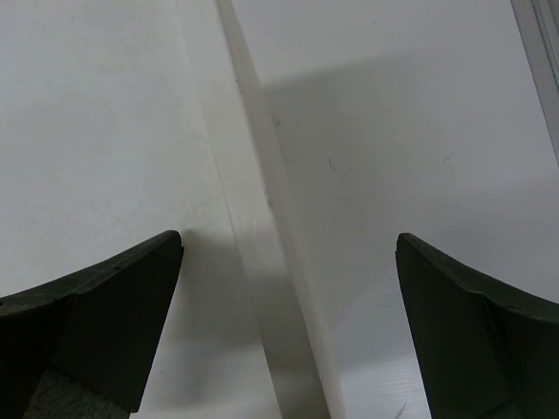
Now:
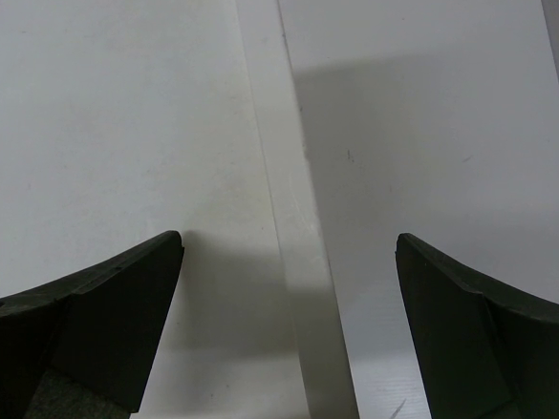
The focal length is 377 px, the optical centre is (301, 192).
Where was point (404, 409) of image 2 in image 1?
[405, 412]
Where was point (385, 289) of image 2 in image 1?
[378, 294]
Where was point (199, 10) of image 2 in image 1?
[157, 49]
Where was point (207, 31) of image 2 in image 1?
[168, 70]
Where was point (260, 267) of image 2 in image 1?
[241, 307]
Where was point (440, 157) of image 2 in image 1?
[422, 158]
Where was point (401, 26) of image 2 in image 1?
[372, 29]
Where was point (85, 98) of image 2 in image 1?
[48, 148]
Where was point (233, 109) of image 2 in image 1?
[200, 147]
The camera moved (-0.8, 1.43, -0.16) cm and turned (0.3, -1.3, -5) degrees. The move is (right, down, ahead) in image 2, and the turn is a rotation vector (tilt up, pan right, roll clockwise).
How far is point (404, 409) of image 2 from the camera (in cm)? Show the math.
In image 1: (405, 412)
Lens distortion: small
Without the rotation = (405, 412) rotated by (-0.3, 1.3, 5) degrees = (395, 425)
Disparity in y = 425 - 409 = 16 px
Pixels from centre = 425 - 192 = 233 px
Depth = (focal length * move down - pixels from centre * move ahead) / disparity = (377 * 1.43 - 233 * (-0.16)) / 16 = (539.11 - (-37.28)) / 16 = 576.39 / 16 = 36.0 cm
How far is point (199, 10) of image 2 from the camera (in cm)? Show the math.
In image 1: (157, 49)
Lens distortion: small
Without the rotation = (157, 49) rotated by (-0.3, 1.3, 5) degrees = (180, 41)
Disparity in y = 41 - 10 = 31 px
Pixels from centre = 41 - 192 = -151 px
Depth = (focal length * move down - pixels from centre * move ahead) / disparity = (377 * 1.43 - (-151) * (-0.16)) / 31 = (539.11 - 24.16) / 31 = 514.95 / 31 = 16.6 cm
